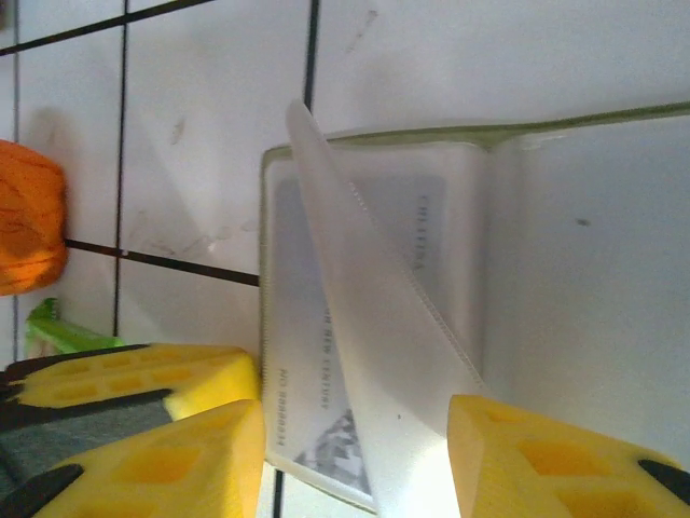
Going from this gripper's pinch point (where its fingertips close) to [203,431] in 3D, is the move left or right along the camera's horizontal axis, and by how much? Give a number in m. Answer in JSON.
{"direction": "left", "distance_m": 0.027}

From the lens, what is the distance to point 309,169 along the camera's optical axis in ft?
0.397

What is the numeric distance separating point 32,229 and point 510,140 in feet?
0.671

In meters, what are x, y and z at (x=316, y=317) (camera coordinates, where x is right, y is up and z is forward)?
(-0.008, -0.015, 0.121)

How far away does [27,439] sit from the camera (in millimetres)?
92

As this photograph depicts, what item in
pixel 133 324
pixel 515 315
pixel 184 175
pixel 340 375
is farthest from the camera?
pixel 133 324

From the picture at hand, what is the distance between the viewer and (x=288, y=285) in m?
0.128

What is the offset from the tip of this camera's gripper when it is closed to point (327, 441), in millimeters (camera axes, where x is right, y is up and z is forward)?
(-7, -16, 28)

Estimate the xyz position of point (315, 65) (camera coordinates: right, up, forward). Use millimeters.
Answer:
(-9, 61, 132)

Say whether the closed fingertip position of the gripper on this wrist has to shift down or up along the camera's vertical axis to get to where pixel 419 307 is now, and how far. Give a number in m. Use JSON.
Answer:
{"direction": "up", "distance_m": 0.024}

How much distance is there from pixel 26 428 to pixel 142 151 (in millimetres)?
120

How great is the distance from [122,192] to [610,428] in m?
0.193

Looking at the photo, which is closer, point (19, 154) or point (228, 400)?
point (228, 400)

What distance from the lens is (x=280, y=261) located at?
131 mm

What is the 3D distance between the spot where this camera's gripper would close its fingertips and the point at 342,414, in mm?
26

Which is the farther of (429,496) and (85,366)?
(85,366)

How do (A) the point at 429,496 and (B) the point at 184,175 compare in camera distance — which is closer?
(A) the point at 429,496

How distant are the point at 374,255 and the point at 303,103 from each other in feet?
0.193

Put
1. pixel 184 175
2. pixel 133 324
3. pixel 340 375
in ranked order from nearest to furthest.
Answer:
pixel 340 375, pixel 184 175, pixel 133 324

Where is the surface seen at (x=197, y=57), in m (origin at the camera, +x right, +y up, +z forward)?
(-0.055, 0.077, 0.158)

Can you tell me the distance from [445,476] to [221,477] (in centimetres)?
5.9

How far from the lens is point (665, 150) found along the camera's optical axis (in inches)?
3.09

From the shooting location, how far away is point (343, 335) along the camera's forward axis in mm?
116

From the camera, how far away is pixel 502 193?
92 millimetres

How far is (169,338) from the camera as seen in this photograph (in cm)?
17.4

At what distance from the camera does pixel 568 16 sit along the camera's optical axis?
0.315 feet

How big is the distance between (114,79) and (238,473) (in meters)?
0.181
